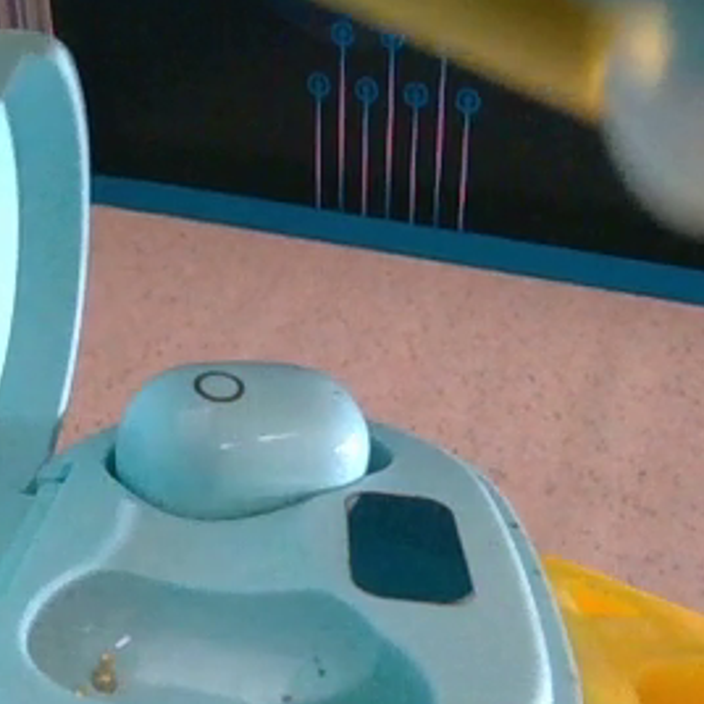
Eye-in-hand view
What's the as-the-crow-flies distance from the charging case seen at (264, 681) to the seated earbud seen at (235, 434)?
Around 2.1 cm
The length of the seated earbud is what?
Around 2.1 cm
